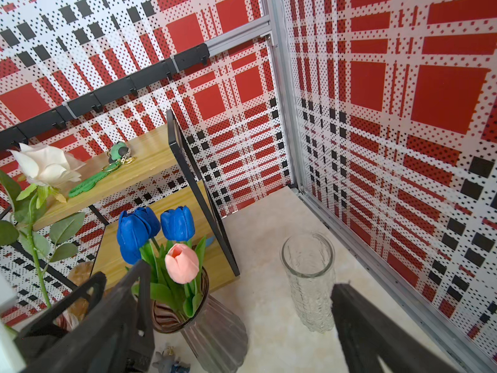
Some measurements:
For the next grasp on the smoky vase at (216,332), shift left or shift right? left
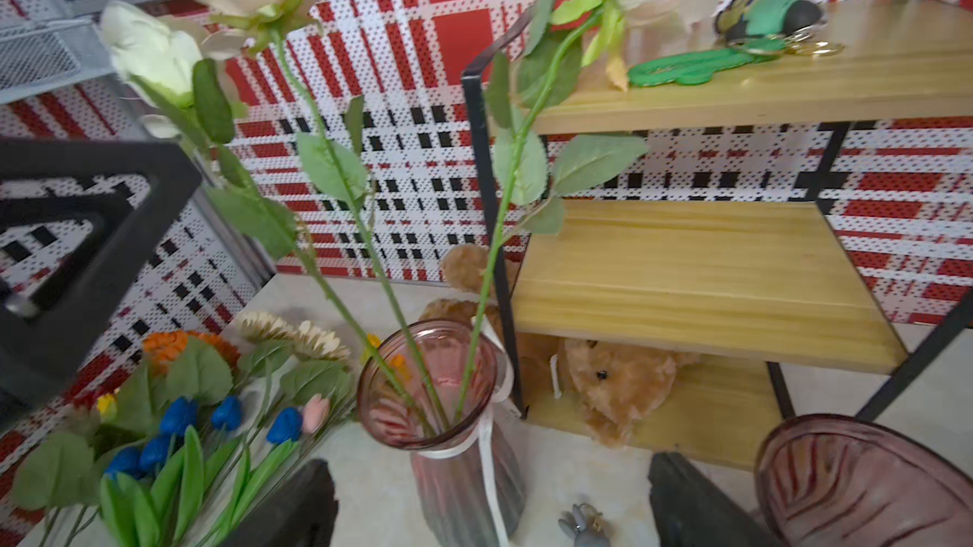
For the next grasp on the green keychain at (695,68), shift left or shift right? right
